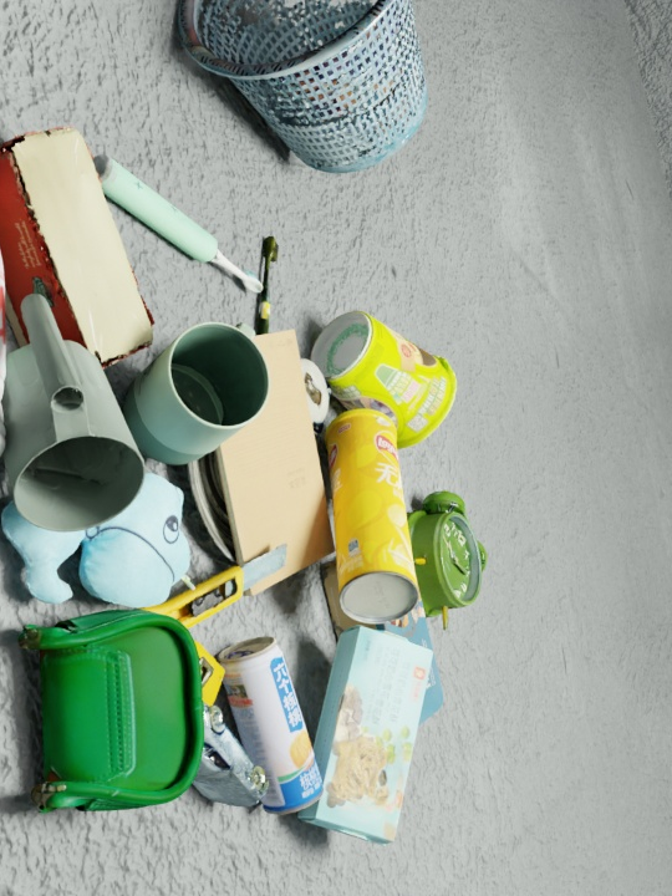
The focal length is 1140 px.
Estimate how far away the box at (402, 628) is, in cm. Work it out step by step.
Edges: (321, 568), (444, 698)
Physical size ≈ 17.3 cm
Apparent size = √((444 − 321)² + (698 − 568)²) = 179 px
Depth = focal length × physical size / apparent size = 1140 × 17.3 / 179 = 110.2 cm
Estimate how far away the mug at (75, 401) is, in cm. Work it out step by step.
Edges: (25, 296), (121, 513)
Physical size ≈ 15.1 cm
Apparent size = √((121 − 25)² + (513 − 296)²) = 237 px
Depth = focal length × physical size / apparent size = 1140 × 15.1 / 237 = 72.6 cm
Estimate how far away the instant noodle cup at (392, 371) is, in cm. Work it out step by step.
Edges: (320, 330), (444, 419)
Physical size ≈ 15.3 cm
Apparent size = √((444 − 320)² + (419 − 330)²) = 153 px
Depth = focal length × physical size / apparent size = 1140 × 15.3 / 153 = 114.0 cm
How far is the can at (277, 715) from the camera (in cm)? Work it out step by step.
Edges: (242, 641), (297, 812)
Physical size ≈ 14.6 cm
Apparent size = √((297 − 242)² + (812 − 641)²) = 180 px
Depth = focal length × physical size / apparent size = 1140 × 14.6 / 180 = 92.5 cm
